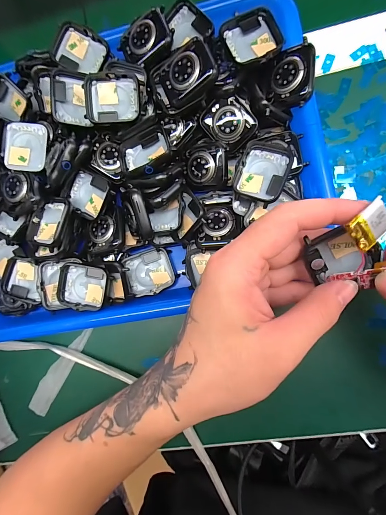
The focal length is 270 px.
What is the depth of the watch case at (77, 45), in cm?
23.5
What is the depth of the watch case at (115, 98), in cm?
21.6
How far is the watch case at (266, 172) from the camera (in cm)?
20.9
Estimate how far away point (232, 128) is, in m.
0.214
